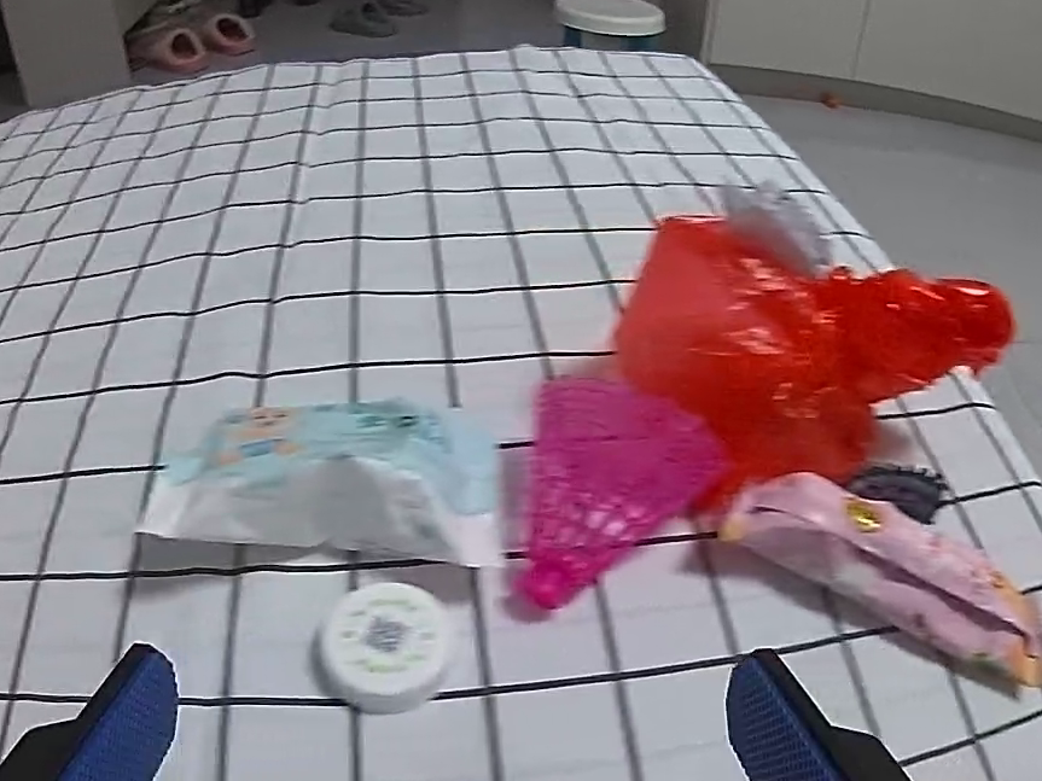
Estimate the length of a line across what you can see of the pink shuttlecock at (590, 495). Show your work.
Physical size: about 5.0 cm
Edges: (528, 489), (687, 506)
Size in pixels = sqrt((687 - 528)^2 + (506 - 489)^2) = 160 px
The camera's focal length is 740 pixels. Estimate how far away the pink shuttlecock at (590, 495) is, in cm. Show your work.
Depth = focal length * physical size / size in pixels = 740 * 5.0 / 160 = 23.1 cm
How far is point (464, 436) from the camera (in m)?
0.257
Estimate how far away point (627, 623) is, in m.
0.222
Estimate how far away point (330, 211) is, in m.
0.378
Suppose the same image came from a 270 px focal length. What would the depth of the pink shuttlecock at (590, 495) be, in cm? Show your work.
Depth = focal length * physical size / size in pixels = 270 * 5.0 / 160 = 8.4 cm
